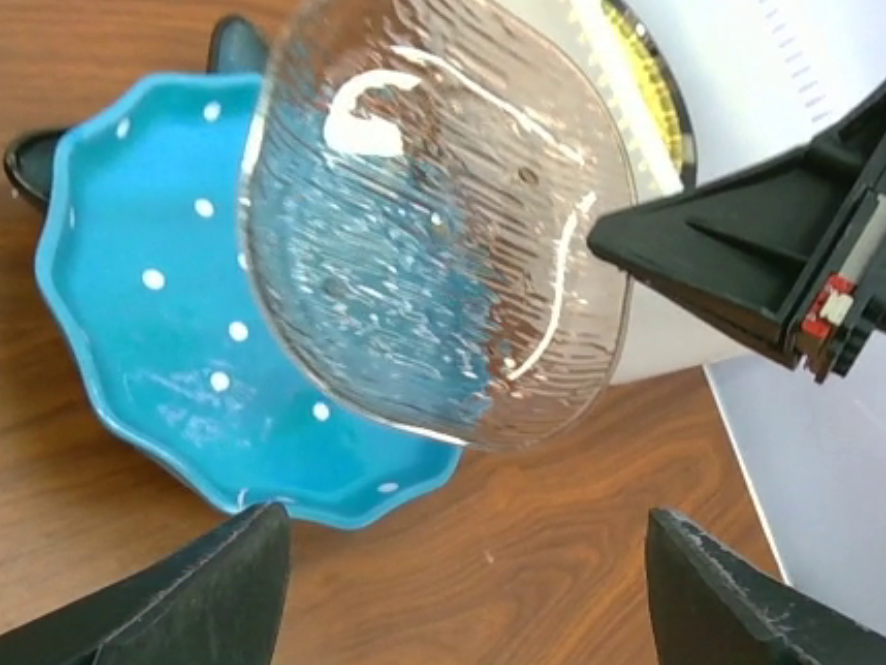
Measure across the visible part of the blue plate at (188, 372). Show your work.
Actual span ≈ 17.1 cm
Edges: (106, 111), (328, 524)
Span in the image = √((328 − 106)² + (524 − 111)²) = 469 px
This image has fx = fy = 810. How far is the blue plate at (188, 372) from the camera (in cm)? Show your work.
Distance from the camera = focal length × actual span / span in the image = 810 × 17.1 / 469 = 29.5 cm
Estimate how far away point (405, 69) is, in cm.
24.4
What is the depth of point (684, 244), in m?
0.28
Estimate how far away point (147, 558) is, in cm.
32.0
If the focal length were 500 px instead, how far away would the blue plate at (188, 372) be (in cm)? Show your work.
Distance from the camera = focal length × actual span / span in the image = 500 × 17.1 / 469 = 18.2 cm
